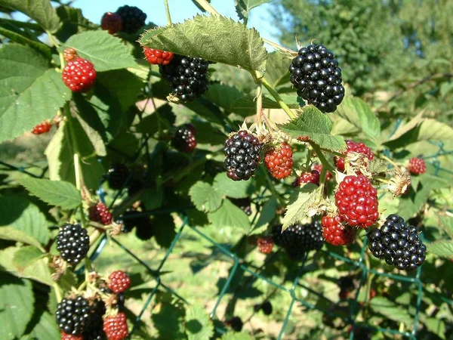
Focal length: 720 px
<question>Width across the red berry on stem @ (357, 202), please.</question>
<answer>0.015 m</answer>
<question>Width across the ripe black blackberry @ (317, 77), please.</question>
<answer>0.018 m</answer>
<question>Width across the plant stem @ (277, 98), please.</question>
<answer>0.002 m</answer>
